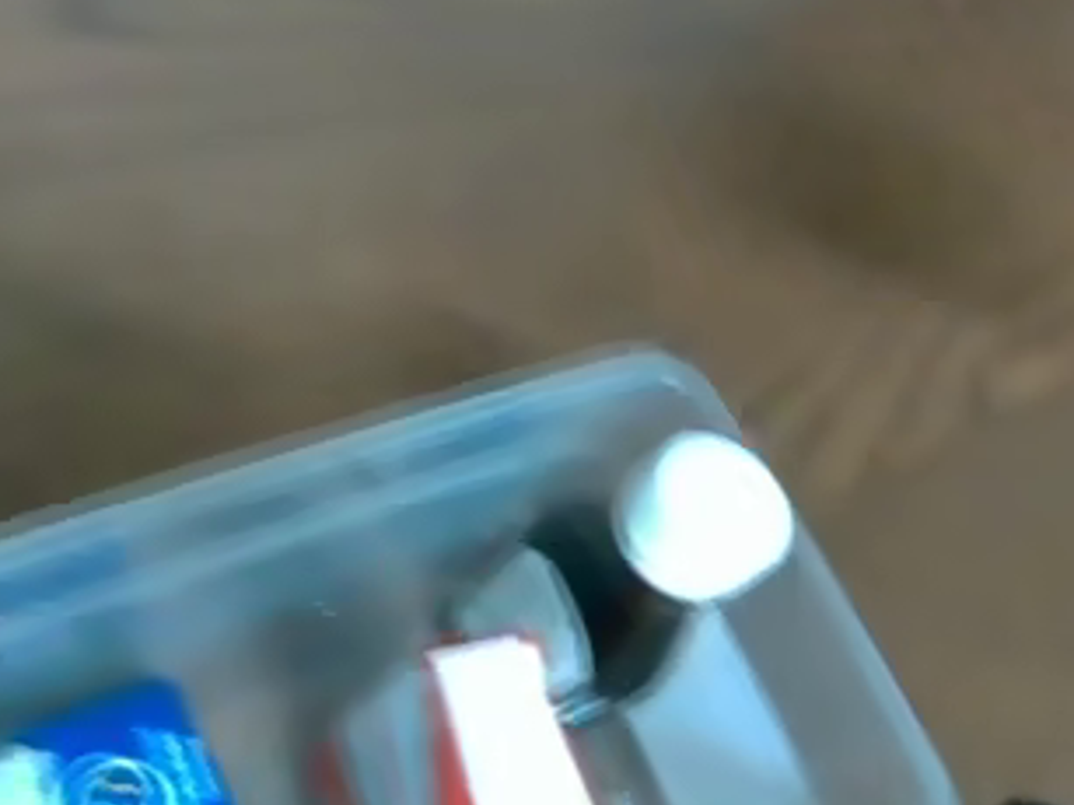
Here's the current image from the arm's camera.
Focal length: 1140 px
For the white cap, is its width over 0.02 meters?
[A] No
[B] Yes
B
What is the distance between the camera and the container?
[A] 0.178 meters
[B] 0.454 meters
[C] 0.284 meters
C
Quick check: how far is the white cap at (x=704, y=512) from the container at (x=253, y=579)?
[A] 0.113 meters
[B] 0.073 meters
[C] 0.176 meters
A
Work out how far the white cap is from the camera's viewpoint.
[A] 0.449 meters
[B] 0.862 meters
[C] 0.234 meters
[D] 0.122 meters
C
